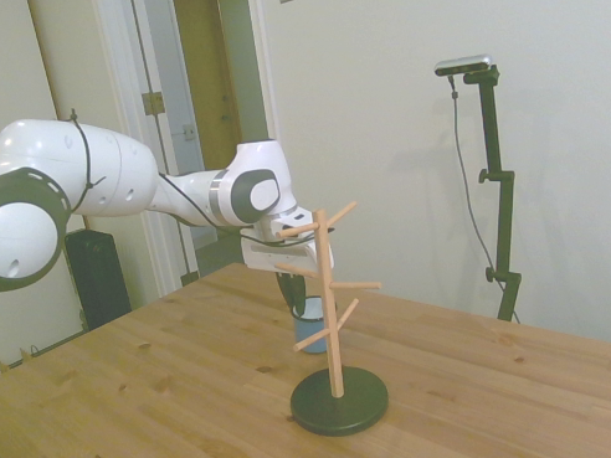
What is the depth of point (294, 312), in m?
0.95
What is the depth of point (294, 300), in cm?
93.9
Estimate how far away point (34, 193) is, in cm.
45.4
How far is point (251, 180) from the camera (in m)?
0.77
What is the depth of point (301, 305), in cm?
94.2
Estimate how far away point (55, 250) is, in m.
0.47
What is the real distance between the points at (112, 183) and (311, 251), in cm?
37.7
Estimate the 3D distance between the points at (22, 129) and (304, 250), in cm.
48.6
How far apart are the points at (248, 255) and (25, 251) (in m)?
0.55
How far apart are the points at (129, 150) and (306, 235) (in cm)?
34.6
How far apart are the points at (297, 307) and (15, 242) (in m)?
0.59
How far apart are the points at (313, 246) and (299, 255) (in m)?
0.04
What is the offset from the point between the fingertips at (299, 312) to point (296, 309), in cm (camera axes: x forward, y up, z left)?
-1.3, 0.8, 0.7
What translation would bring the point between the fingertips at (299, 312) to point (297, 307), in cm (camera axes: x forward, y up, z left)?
-1.8, 1.3, 0.4
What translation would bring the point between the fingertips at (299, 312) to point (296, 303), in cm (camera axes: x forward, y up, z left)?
-2.0, 2.1, 0.7
